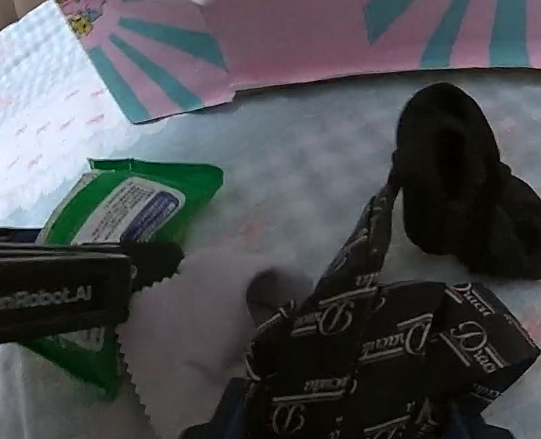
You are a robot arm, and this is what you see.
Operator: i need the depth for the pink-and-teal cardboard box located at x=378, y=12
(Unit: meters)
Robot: I'd estimate 0.185 meters.
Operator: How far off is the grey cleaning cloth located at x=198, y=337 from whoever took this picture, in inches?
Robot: Approximately 5.4 inches.
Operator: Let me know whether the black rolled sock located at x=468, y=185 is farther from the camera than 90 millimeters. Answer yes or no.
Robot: Yes.
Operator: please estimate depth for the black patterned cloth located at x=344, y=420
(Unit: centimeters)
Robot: Approximately 8.8 centimeters.
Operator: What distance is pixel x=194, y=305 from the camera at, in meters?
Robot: Around 0.140 meters.
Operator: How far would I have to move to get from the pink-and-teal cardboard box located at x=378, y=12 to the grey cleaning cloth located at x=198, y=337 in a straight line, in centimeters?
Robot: Around 16.6 centimeters, point to point.
